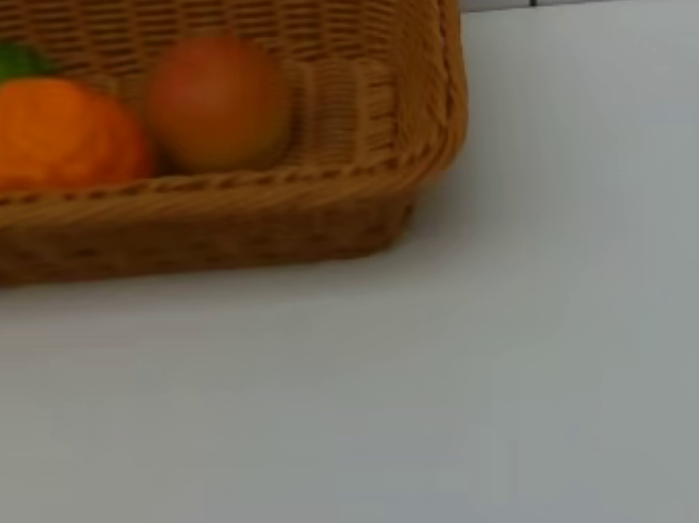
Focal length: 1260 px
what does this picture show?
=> A woven basket holding a few colourful, fruit-like items on a pale, otherwise bare surface.
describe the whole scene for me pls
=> A brown wicker basket sits at the upper left on a plain pale grey or white surface. Inside it are a round reddish-orange item, a bumpy bright orange one and a bit of something green at the left edge. The rest of the surface is empty and the image is a bit blurry.
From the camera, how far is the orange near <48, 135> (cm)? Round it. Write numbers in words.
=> Fifty-one centimetres
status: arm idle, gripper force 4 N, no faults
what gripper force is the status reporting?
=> 4 N
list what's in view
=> wicker basket, round reddish-orange item, bumpy orange item, something green, pale surface
